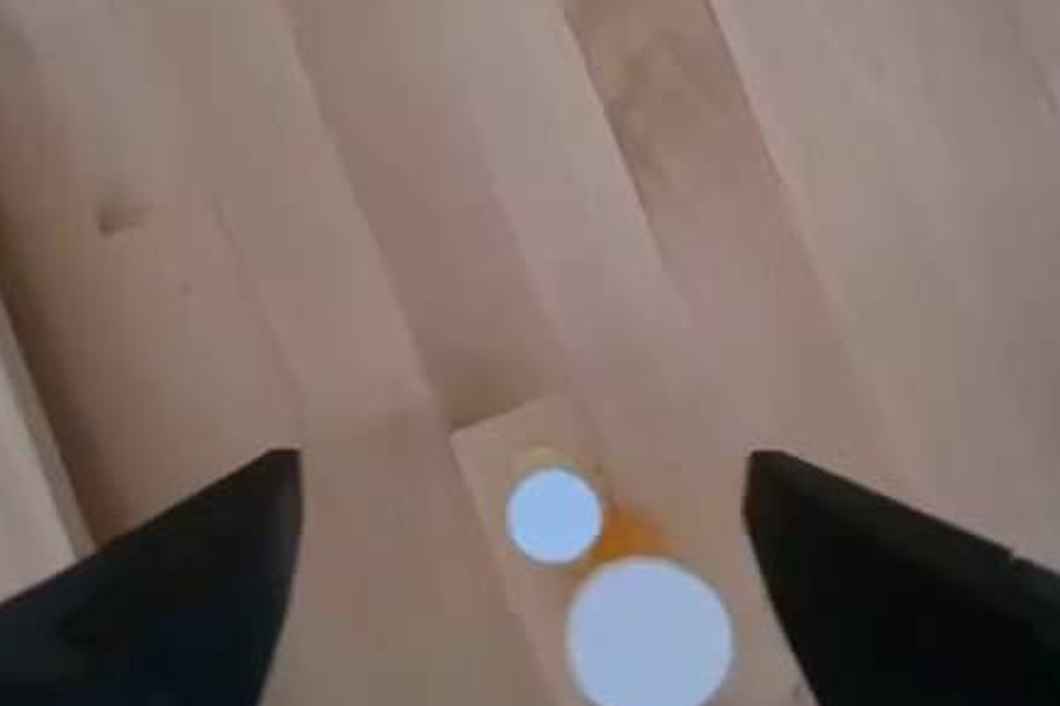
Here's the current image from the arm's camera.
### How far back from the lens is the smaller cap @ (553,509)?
Approximately 0.224 m.

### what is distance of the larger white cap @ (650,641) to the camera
Approximately 0.219 m.

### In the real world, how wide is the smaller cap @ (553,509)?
Approximately 0.026 m.

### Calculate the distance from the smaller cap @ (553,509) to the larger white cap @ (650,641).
Approximately 0.045 m.

